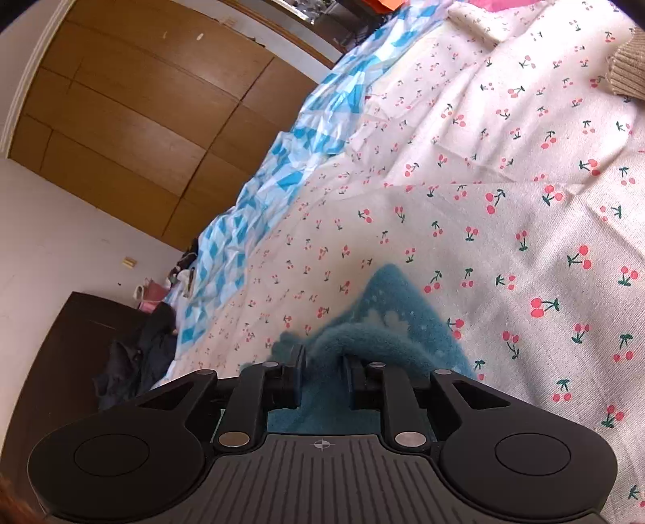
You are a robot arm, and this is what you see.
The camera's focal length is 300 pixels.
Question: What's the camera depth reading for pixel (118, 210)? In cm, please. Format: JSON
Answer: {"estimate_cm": 193.8}

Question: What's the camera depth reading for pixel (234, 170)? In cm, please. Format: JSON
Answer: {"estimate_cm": 201.0}

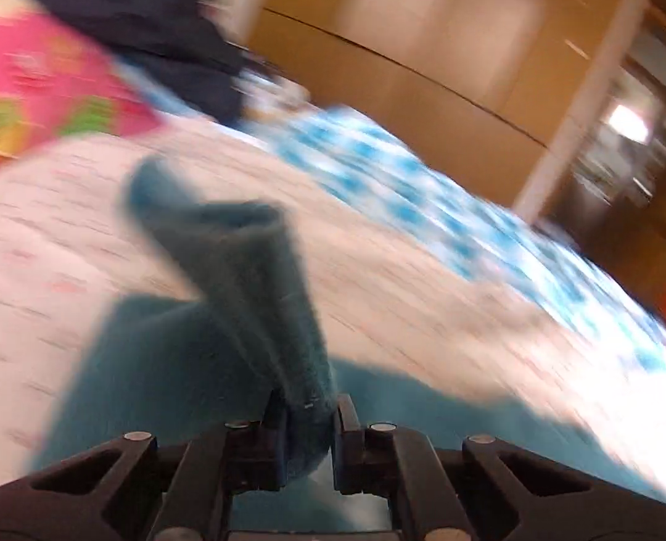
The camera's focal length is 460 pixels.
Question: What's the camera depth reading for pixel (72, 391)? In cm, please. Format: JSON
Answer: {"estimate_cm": 20.9}

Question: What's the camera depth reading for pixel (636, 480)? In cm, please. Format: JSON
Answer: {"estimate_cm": 35.0}

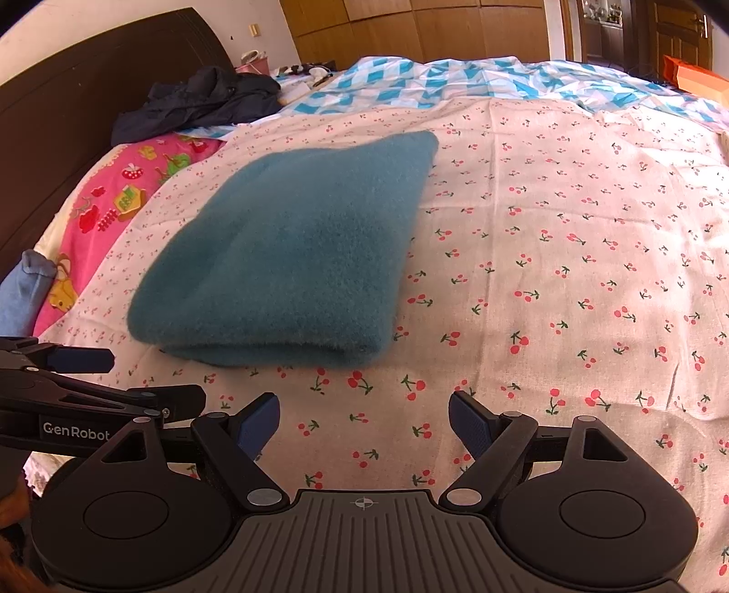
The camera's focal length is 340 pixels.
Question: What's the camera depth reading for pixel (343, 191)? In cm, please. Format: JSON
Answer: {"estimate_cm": 25.2}

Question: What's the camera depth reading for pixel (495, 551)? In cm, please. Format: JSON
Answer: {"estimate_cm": 4.2}

